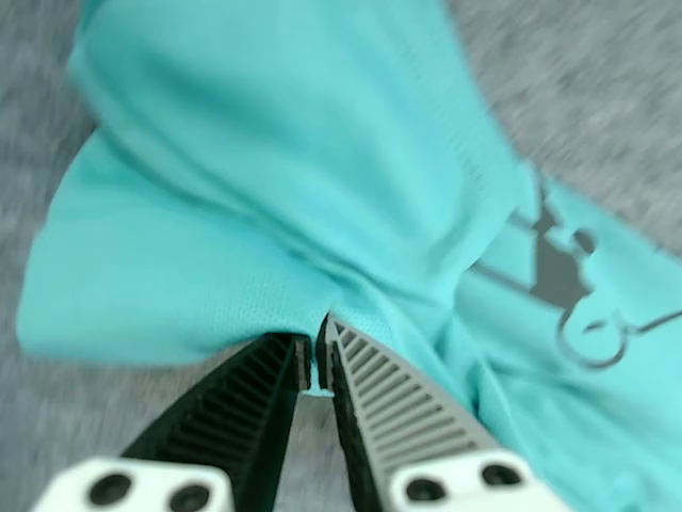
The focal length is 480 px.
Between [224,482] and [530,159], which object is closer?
[224,482]

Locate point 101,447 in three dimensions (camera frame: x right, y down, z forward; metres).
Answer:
(-0.094, 0.080, 0.199)

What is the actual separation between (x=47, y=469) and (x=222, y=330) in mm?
133

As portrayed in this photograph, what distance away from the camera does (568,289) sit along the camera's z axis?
168mm

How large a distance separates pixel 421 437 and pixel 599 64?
14.0cm

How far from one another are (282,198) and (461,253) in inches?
2.33

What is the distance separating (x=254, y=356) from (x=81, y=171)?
8.2cm

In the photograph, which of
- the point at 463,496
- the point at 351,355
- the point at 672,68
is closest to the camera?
the point at 463,496

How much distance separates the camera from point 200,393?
9.6 centimetres

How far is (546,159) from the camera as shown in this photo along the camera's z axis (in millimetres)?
167

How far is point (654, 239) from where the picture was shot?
174 millimetres

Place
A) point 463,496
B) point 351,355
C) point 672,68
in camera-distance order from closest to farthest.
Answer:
point 463,496
point 351,355
point 672,68

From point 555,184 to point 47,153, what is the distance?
0.178 metres

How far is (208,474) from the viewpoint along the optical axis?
2.89 inches

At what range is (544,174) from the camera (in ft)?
0.548

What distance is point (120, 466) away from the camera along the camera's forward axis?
2.91 inches

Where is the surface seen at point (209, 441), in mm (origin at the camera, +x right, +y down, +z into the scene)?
(-22, 33, 86)

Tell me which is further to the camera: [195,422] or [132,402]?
[132,402]

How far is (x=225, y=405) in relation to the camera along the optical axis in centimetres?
9.5

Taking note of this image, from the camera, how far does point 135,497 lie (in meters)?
0.069

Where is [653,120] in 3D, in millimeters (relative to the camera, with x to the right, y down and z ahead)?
(109, -45, 165)

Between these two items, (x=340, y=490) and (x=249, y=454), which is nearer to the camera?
(x=249, y=454)

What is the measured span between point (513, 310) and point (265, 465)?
10.5 centimetres
